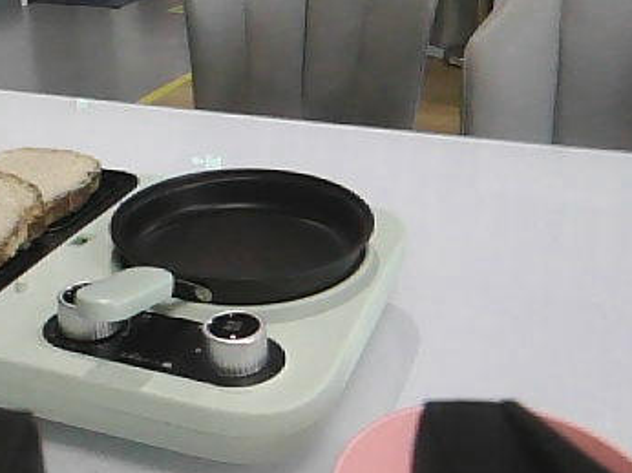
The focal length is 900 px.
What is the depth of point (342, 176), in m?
0.828
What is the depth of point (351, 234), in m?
0.559
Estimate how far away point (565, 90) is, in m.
1.281
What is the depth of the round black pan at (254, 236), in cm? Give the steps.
Physical size ≈ 15.6 cm
Edges: (112, 236), (369, 236)
Apparent size = 369 - 112 = 257 px
Depth = focal length * physical size / apparent size = 900 * 15.6 / 257 = 54.6 cm
